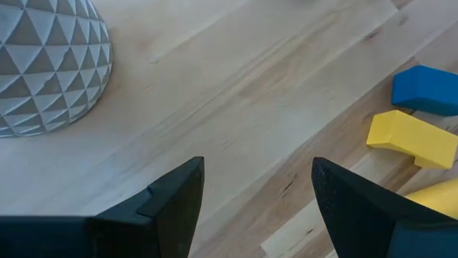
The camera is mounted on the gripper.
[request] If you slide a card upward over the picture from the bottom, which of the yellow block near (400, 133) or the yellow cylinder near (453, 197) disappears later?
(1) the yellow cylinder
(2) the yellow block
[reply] (2)
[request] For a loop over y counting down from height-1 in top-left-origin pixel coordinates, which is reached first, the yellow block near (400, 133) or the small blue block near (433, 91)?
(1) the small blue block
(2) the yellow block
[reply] (2)
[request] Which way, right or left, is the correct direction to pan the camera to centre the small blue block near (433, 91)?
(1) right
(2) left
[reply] (1)
